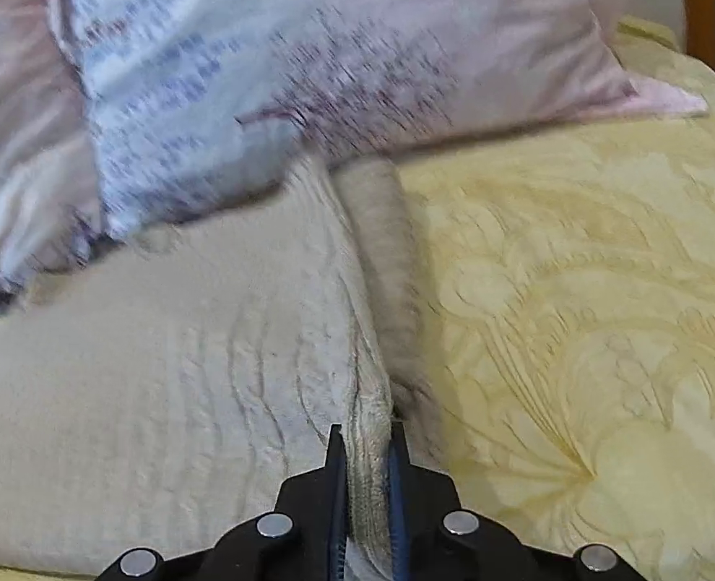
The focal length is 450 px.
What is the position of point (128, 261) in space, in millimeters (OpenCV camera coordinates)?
(-174, -24, 308)

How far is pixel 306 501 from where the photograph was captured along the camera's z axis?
88mm

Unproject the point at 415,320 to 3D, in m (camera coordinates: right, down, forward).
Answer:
(0.023, 0.012, 0.172)

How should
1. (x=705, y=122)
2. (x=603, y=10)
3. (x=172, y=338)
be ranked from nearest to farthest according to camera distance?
(x=172, y=338) → (x=705, y=122) → (x=603, y=10)

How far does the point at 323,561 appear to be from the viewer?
0.07 m

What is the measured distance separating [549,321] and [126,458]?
187mm

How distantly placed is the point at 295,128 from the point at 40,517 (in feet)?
0.86

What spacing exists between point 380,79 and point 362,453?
0.21 metres

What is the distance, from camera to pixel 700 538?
88 millimetres

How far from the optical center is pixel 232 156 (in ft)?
0.91

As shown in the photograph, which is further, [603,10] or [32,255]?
[32,255]

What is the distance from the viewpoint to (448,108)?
25.7 cm

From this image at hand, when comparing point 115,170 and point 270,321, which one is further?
point 115,170

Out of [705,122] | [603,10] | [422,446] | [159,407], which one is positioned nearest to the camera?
[422,446]

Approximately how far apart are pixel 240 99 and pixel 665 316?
0.26 m

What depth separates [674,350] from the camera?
0.14m

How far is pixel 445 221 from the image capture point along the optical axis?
0.763ft

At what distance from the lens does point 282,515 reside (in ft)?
0.26

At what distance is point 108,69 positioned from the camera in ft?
0.88

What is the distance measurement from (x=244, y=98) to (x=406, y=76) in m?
0.10

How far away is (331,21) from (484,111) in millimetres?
110

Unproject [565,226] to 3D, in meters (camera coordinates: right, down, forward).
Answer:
(0.102, -0.033, 0.202)
